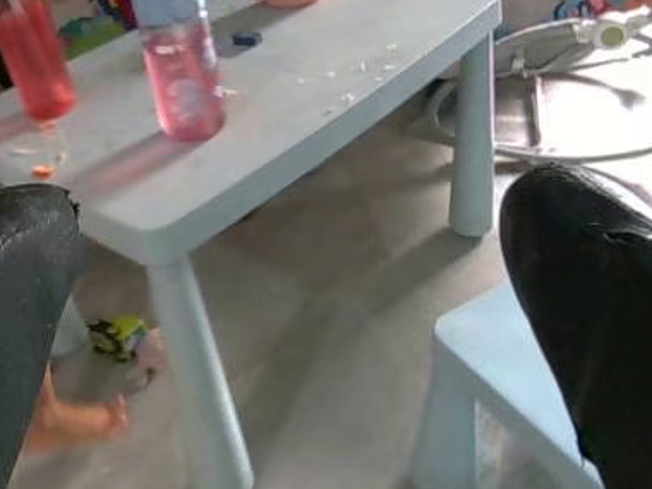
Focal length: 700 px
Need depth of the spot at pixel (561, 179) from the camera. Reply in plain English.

Along the camera's viewing axis, the spot at pixel (561, 179) is 9.5 cm out.

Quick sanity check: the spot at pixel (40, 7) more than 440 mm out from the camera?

Yes.

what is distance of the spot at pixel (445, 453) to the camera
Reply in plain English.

The spot at pixel (445, 453) has a depth from the camera of 89.0 cm.

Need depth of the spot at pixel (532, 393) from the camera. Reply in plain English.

In this image, the depth of the spot at pixel (532, 393) is roughly 70.1 cm.

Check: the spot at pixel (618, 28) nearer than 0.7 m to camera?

No.

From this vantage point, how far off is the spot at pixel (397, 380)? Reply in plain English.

The spot at pixel (397, 380) appears at a camera distance of 109.0 cm.

